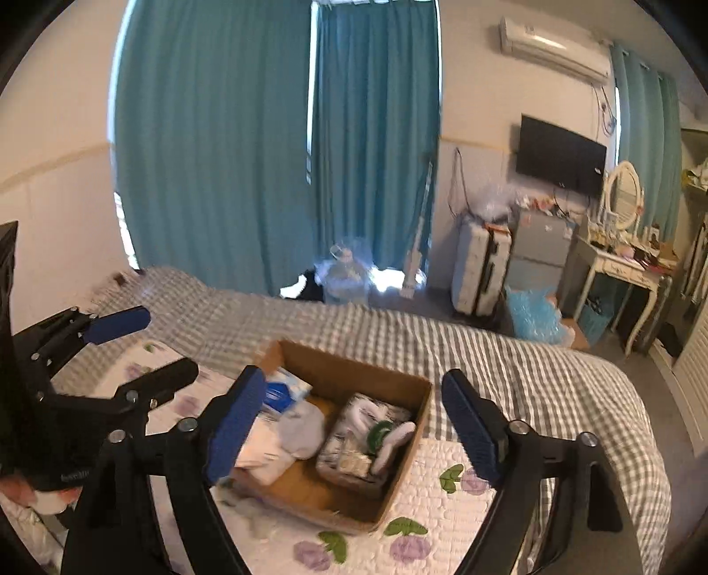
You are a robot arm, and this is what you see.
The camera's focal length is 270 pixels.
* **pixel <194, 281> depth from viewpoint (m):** 0.72
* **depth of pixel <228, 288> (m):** 1.33
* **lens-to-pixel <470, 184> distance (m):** 1.63
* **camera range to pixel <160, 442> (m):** 0.07
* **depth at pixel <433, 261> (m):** 1.98
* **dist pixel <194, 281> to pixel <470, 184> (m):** 1.72
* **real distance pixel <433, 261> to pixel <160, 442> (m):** 2.05
